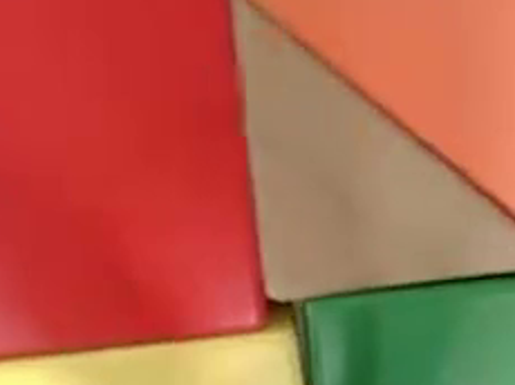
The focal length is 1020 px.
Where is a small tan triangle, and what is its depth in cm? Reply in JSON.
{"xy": [366, 209], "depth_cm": 12.1}
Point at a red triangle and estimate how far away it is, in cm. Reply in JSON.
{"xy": [27, 186], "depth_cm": 11.9}
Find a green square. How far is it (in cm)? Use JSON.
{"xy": [489, 361], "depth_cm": 13.0}
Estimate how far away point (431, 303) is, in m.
0.126
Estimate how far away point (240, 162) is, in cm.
11.7
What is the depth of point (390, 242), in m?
0.123
